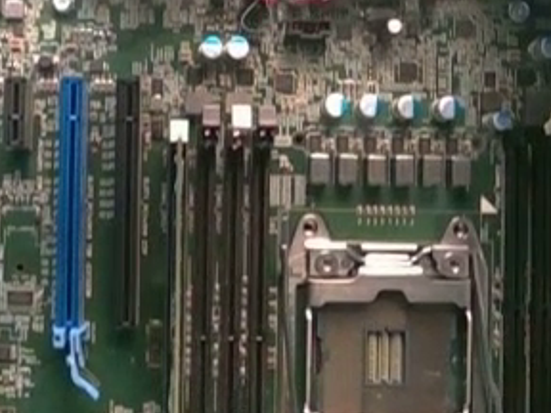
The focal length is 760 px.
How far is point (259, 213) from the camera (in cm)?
27.8
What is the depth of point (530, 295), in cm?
27.9
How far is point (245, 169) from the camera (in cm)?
27.8
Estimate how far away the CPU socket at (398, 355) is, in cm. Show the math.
Actual size ≈ 7.8 cm
Endpoints: (280, 354), (490, 356)
Size in pixels = sqrt((490 - 280)^2 + (356 - 354)^2) = 210 px
Depth = focal length * actual size / size in pixels = 760 * 7.8 / 210 = 28.2 cm
